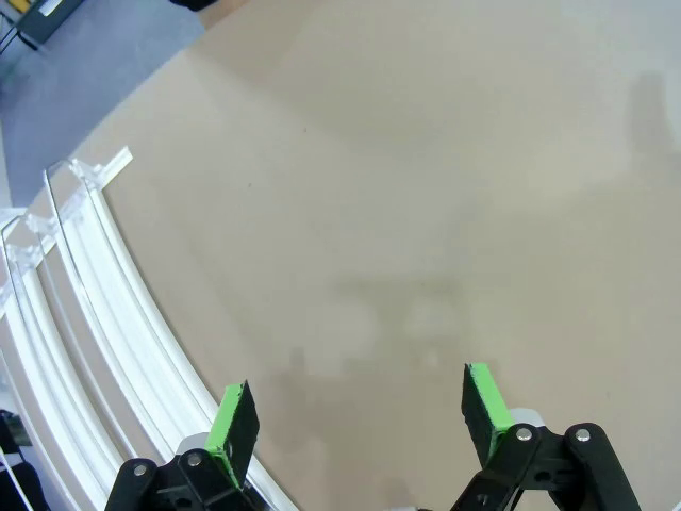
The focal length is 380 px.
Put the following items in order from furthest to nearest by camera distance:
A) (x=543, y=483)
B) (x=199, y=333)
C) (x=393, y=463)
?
(x=199, y=333), (x=393, y=463), (x=543, y=483)

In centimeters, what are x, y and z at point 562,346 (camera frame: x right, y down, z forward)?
(14.1, 4.7, 22.5)

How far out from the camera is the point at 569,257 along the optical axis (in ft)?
0.76

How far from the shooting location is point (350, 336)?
0.802 ft

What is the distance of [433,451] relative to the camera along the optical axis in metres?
0.23

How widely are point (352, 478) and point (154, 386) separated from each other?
0.16m

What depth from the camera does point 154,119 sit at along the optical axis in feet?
0.94

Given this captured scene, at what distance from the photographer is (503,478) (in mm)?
77

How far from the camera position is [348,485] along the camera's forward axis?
23.3cm

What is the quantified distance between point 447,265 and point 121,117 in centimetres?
31.2

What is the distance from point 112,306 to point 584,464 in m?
0.31

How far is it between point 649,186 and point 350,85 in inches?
9.60

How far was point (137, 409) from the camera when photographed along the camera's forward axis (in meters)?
0.26

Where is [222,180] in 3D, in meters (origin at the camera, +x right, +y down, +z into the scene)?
(-0.093, -0.070, 0.270)

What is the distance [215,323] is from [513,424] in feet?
0.70

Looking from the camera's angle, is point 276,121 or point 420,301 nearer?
point 420,301

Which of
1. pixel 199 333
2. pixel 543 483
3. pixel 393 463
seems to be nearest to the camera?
pixel 543 483

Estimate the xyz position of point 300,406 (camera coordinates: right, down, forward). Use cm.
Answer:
(-3.2, 8.7, 24.3)

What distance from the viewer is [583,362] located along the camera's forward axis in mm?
221

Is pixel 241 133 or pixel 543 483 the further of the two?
pixel 241 133

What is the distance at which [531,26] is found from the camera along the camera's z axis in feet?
0.83

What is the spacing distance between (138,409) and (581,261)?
34.0 cm
